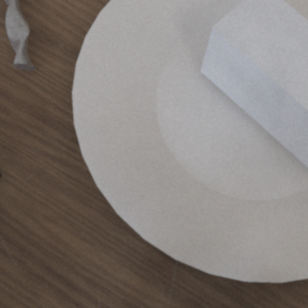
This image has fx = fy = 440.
The depth of the plate located at column 218, row 152 is 7.9 inches.
The depth at the block located at column 293, row 79 is 6.7 inches.
The spot at pixel column 25, row 216 lies at roughly 7.6 inches from the camera.
